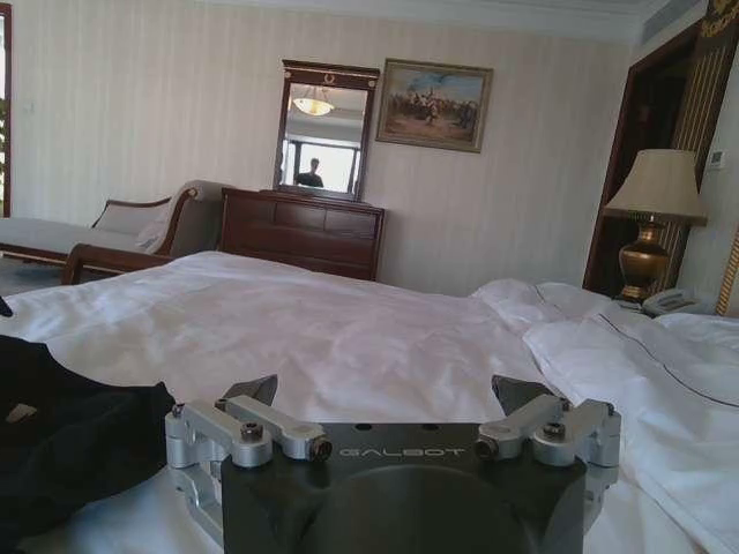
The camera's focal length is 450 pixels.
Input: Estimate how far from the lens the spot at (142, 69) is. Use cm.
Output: about 360 cm
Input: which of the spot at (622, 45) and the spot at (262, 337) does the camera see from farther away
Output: the spot at (622, 45)
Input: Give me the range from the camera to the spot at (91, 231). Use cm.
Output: about 349 cm
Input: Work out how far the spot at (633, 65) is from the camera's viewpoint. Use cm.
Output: about 308 cm
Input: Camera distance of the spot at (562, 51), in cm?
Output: about 323 cm
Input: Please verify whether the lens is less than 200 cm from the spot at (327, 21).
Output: no
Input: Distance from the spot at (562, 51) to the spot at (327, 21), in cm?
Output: about 174 cm
